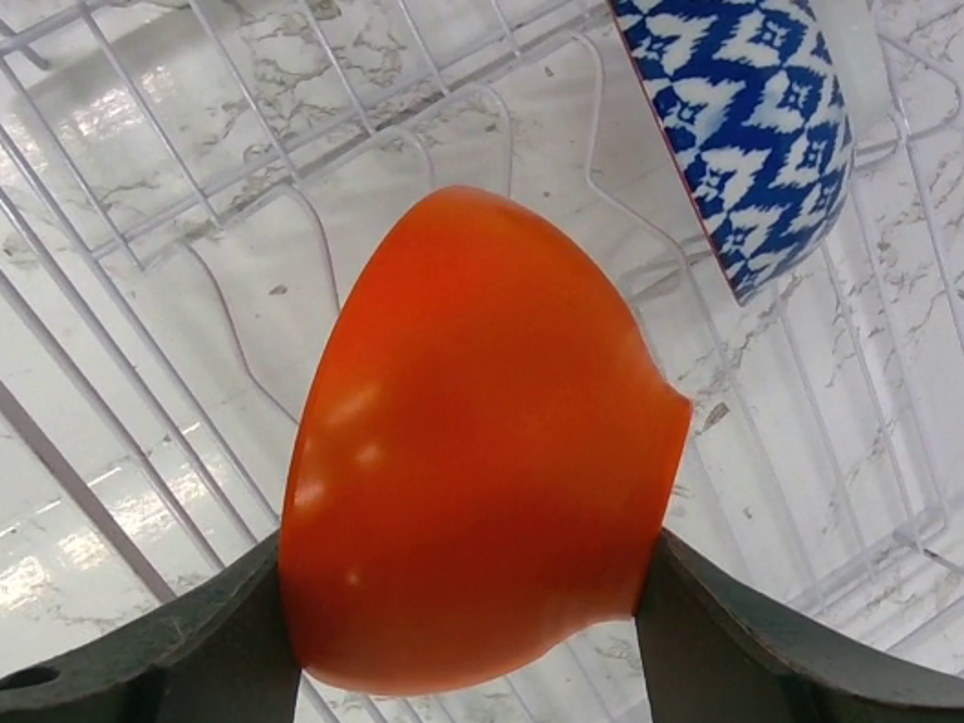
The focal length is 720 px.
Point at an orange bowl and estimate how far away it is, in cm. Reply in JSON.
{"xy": [494, 429], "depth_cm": 11.7}
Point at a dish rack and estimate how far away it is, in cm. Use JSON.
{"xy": [152, 191], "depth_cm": 25.2}
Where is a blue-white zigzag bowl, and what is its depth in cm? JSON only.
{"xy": [738, 77], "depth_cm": 17.1}
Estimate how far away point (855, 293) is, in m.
0.335
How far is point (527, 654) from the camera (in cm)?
13.2
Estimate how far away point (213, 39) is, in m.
0.244
